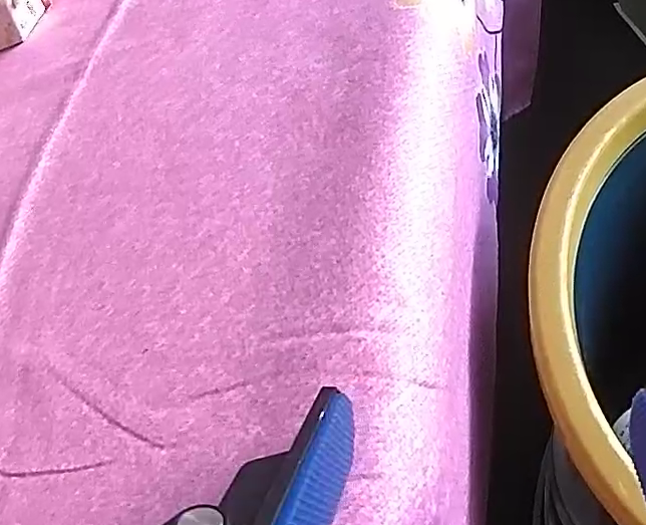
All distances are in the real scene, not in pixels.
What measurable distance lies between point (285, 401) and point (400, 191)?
6.4cm

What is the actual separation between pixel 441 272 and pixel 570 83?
3.457 ft

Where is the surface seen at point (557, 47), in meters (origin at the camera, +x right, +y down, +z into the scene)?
(0.454, -0.436, 1.127)

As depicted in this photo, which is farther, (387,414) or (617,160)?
(617,160)

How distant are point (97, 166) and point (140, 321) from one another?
77 millimetres

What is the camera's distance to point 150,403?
159 millimetres

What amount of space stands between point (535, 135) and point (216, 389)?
99.5cm

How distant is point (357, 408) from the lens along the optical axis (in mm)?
138

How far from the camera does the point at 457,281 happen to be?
6.52 inches

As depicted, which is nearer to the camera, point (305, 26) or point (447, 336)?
point (447, 336)

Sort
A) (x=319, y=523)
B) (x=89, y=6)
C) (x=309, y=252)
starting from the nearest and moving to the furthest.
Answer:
(x=319, y=523) < (x=309, y=252) < (x=89, y=6)

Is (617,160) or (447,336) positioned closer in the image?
(447,336)

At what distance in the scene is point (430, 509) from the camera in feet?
0.425

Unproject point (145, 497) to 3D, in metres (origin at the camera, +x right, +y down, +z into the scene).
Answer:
(-0.047, 0.058, 0.145)

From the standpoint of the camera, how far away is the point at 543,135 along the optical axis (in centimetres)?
102.3

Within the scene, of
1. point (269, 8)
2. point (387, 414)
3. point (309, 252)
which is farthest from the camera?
point (269, 8)

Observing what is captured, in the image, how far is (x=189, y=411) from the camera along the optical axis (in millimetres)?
154

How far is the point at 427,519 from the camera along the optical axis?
0.128 metres

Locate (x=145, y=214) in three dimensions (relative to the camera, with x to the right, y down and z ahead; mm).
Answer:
(-59, -15, 197)

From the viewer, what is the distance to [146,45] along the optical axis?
25.7 centimetres

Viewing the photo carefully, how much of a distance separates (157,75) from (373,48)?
93 mm

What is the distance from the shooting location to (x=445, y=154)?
7.08 inches
